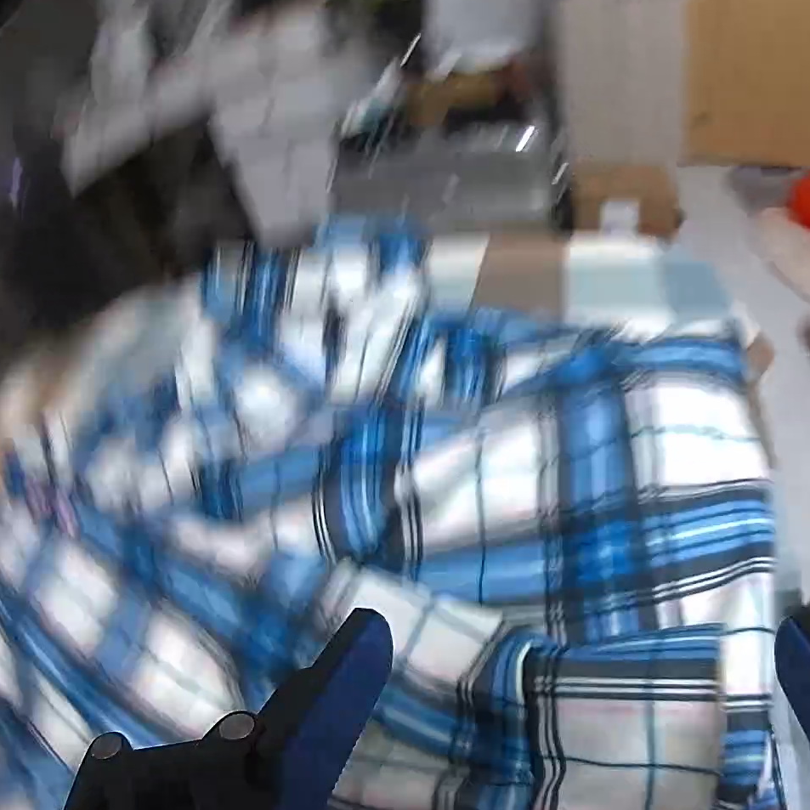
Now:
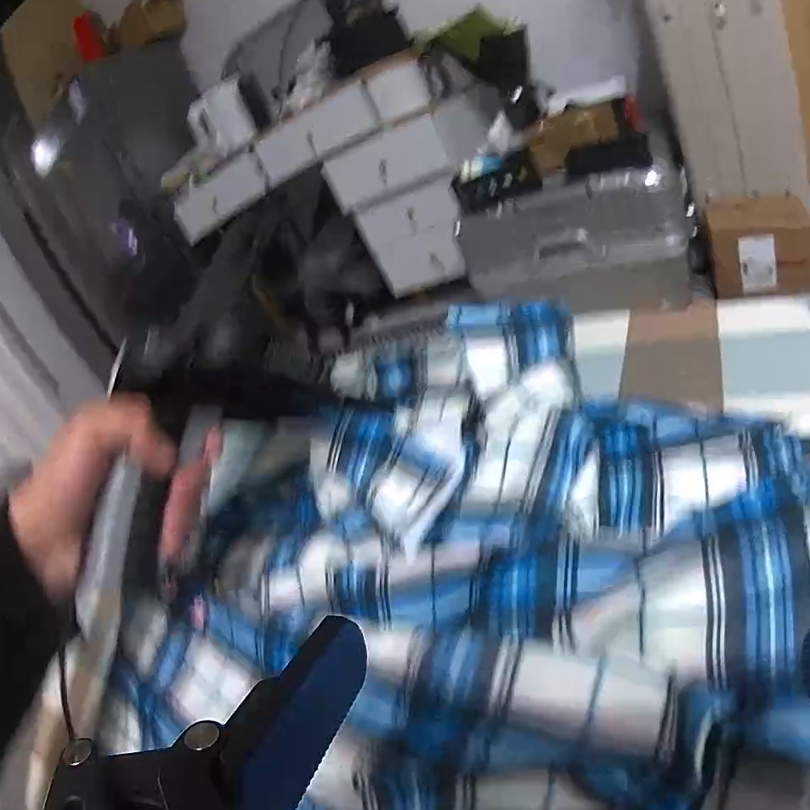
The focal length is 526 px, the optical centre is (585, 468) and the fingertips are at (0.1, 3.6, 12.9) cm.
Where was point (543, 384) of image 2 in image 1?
[400, 290]
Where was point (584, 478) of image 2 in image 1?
[431, 363]
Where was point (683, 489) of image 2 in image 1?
[521, 372]
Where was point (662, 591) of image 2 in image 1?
[498, 440]
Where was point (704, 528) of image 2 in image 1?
[535, 387]
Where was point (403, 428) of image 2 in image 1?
[268, 333]
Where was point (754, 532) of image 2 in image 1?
[581, 391]
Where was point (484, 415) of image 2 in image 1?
[345, 319]
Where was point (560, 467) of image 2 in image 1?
[411, 360]
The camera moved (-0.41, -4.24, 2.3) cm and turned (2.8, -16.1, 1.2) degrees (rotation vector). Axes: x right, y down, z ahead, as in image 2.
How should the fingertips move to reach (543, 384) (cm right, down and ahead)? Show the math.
In image 1: (400, 290)
Lens distortion: too large to triangulate
Estimated depth ≈ 29.1 cm
Right of the camera = (x - centre x) × depth / focal length = (543 - 585) × 29.1 / 526 = -2.3 cm
Down from the camera = (y - centre y) × depth / focal length = (384 - 468) × 29.1 / 526 = -4.6 cm
Offset = (right, down, depth) - fingertips = (-2.3, -4.6, 29.1) - (0.1, 3.6, 12.9) = (-2.4, -8.2, 16.2) cm
If I closed now, would that point be between the fingertips? no
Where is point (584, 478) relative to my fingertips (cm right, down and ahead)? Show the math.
In image 1: (431, 363)
Lens distortion: small
With the camera's turn undone = (431, 363) rotated by (-2.8, 16.1, -1.2) degrees = (582, 395)
Shift in y = 395 - 478 = -83 px
Pixels from centre = 395 - 468 = -73 px
Depth = (focal length × move down - pixels from centre × move ahead) / shift = (526 × (-4.24) - (-73) × 2.3) / (-83) = (-2230.24 - (-167.9)) / (-83) = -2062.34 / (-83) = 24.8 cm
Right of the camera = (x - centre x) × depth / focal length = (584 - 585) × 24.8 / 526 = 0.0 cm
Down from the camera = (y - centre y) × depth / focal length = (478 - 468) × 24.8 / 526 = 0.5 cm
Offset = (right, down, depth) - fingertips = (0.0, 0.5, 24.8) - (0.1, 3.6, 12.9) = (-0.1, -3.1, 11.9) cm
If I closed now, would that point be between the fingertips? no
